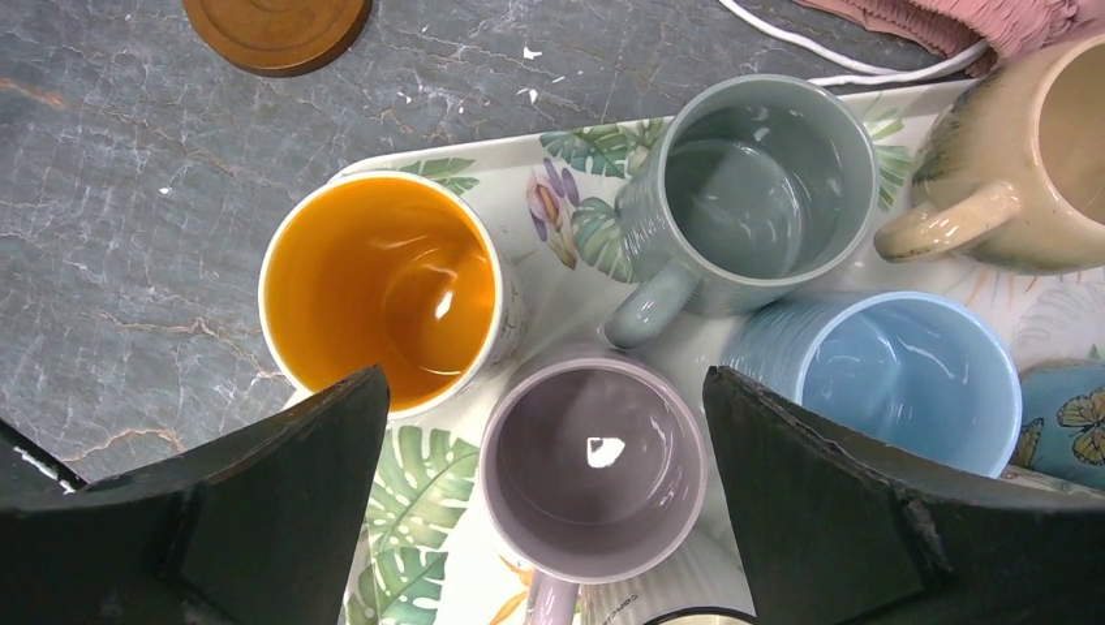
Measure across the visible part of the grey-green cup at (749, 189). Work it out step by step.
Physical size: about 12.8 cm
Opposite edges: (626, 251), (865, 132)
Apparent size = sqrt((865 - 626)^2 + (251 - 132)^2) = 267 px
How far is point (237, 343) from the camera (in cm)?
32.1
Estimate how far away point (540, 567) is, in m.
0.220
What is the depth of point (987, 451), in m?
0.226
